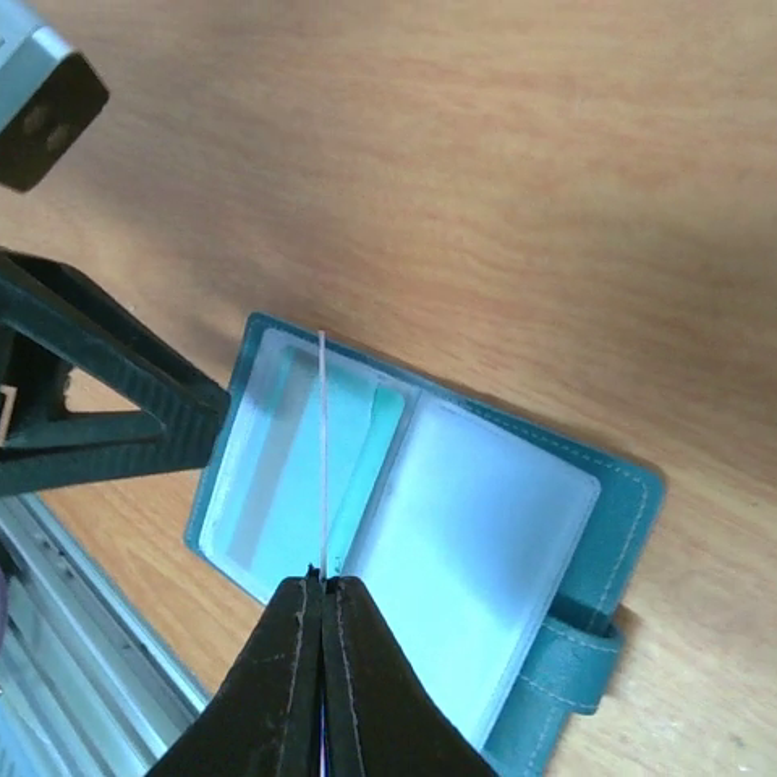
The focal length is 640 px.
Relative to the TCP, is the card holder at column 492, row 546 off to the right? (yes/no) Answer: yes
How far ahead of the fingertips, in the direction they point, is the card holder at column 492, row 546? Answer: 6.6 cm
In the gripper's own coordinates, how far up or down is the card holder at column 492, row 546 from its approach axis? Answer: down 4.4 cm
